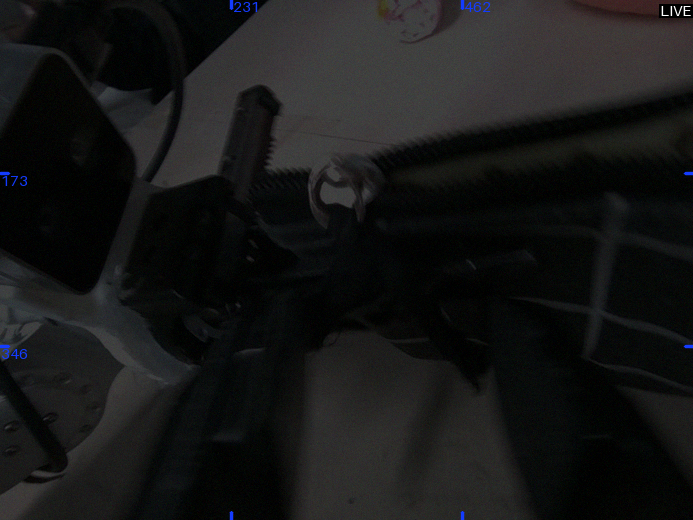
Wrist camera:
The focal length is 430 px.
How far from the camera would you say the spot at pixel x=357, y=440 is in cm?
Roughly 19.6 cm.

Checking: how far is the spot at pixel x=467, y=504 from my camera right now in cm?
Roughly 16.6 cm.

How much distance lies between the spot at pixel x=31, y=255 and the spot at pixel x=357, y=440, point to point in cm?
Roughly 15.3 cm.

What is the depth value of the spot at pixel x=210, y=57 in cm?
Roughly 59.3 cm.

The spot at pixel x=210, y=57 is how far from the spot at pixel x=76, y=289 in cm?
Roughly 58.1 cm.

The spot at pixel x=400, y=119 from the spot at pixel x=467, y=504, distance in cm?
Roughly 27.3 cm.

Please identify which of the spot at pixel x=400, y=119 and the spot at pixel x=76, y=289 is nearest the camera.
The spot at pixel x=76, y=289.

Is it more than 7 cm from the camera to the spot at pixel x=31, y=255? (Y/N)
Y.

